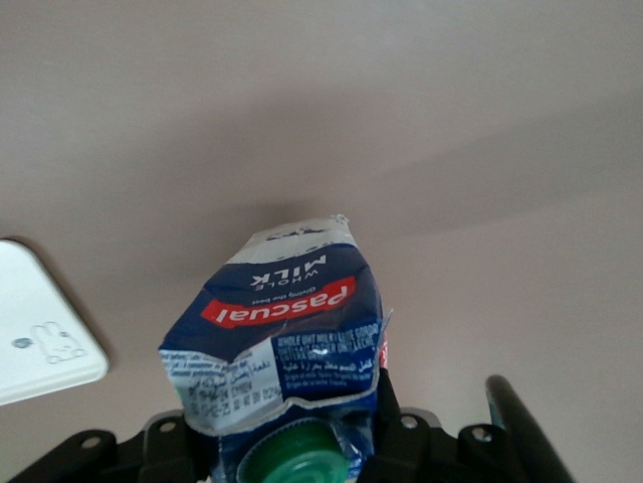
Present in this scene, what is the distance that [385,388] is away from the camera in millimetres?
135

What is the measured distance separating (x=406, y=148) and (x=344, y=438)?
324 mm

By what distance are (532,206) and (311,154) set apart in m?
0.242

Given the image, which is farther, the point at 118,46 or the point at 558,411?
the point at 558,411

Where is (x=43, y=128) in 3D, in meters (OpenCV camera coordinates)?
(-0.285, -0.117, 0.392)

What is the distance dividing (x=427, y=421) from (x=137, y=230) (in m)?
0.410

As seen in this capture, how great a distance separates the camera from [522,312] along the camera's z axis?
473 millimetres

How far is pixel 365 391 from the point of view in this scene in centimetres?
11.6

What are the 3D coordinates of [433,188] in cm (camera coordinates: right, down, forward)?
(11.5, -5.7, 40.8)

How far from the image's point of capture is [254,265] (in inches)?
7.59

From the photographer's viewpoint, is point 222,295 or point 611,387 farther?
point 611,387

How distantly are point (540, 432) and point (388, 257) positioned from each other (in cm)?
34.2

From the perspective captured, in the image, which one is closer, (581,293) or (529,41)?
(529,41)

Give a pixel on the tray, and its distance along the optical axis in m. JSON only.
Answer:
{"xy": [40, 332], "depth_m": 0.499}

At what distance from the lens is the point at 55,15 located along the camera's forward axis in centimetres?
34.8

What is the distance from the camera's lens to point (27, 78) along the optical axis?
37.2 centimetres

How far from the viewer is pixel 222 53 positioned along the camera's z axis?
0.358m

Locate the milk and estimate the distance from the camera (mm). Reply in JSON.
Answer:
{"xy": [286, 332], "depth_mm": 114}

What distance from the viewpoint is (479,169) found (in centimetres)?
39.8
